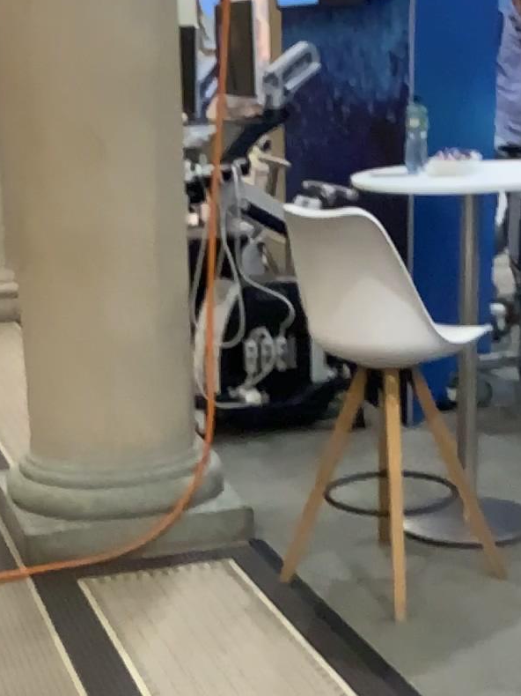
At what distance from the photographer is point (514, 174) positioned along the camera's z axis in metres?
4.07

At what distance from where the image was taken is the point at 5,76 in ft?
13.3

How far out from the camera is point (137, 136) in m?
4.20

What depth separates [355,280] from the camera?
3.65m

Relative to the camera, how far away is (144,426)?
4330 mm

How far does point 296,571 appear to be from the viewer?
4.12 meters

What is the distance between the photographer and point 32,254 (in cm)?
416

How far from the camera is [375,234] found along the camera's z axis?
368 centimetres

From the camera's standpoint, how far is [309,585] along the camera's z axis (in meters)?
4.01
